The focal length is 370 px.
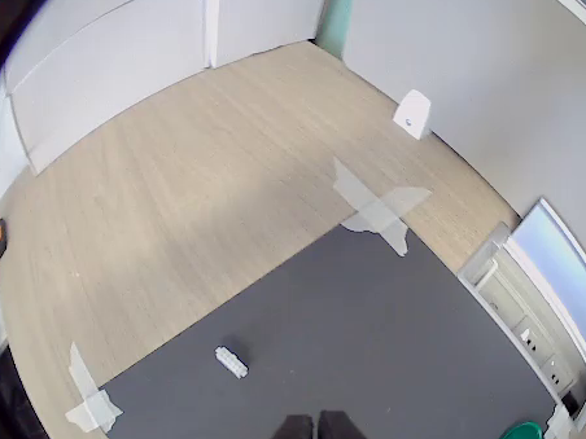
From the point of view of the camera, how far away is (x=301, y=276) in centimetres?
33.1

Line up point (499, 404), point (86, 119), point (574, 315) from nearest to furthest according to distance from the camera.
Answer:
1. point (499, 404)
2. point (574, 315)
3. point (86, 119)

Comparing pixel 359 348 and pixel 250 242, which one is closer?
pixel 359 348

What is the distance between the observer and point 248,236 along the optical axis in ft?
1.152

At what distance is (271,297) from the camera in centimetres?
31.9

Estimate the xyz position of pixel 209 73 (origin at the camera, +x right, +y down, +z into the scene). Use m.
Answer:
(-0.132, -0.222, 0.495)

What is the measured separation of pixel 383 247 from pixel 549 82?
25.4cm

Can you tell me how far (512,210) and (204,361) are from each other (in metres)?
0.392

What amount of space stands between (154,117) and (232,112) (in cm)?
11.3

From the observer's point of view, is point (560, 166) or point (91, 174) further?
point (91, 174)

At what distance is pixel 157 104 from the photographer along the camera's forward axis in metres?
0.455

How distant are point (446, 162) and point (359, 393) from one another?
297 millimetres

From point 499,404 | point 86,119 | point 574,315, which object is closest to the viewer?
point 499,404

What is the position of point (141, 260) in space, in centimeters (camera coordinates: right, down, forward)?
(-15.1, 3.9, 32.9)

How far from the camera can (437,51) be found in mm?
343

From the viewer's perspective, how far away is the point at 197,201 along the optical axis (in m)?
0.370

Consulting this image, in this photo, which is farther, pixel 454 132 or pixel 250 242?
pixel 454 132

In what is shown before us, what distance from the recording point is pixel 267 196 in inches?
14.83

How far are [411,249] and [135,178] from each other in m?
0.314

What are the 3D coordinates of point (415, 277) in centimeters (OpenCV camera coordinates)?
(11.6, 5.6, 33.5)

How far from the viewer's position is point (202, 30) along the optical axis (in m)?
0.426

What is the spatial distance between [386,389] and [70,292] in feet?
1.094

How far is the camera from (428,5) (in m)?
0.307
